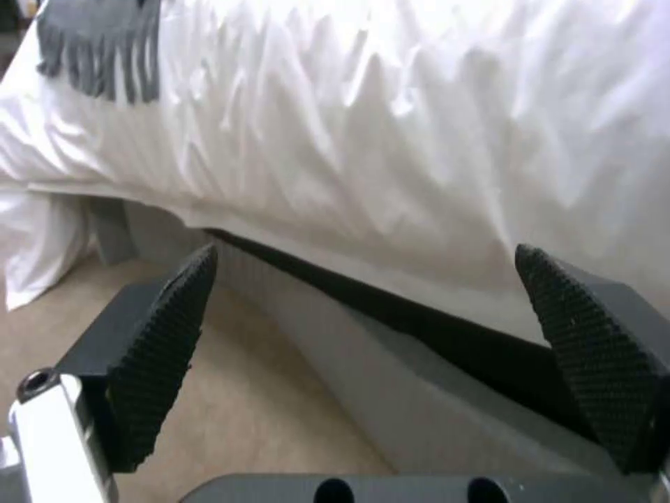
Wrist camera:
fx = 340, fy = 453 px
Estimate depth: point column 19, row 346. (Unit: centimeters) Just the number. 74.5
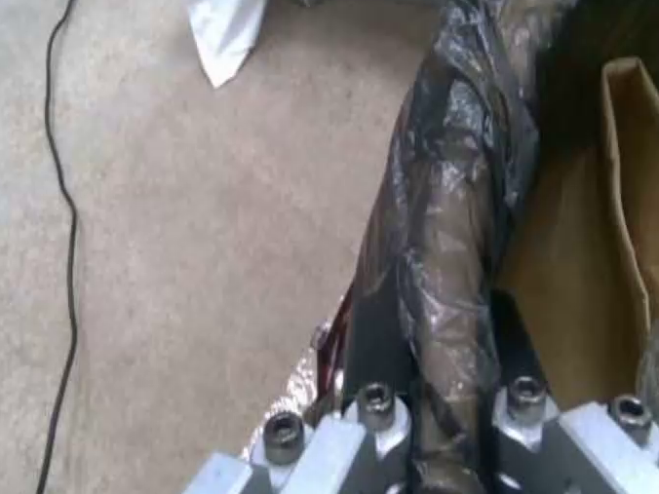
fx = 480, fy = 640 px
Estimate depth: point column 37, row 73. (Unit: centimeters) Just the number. 89.9
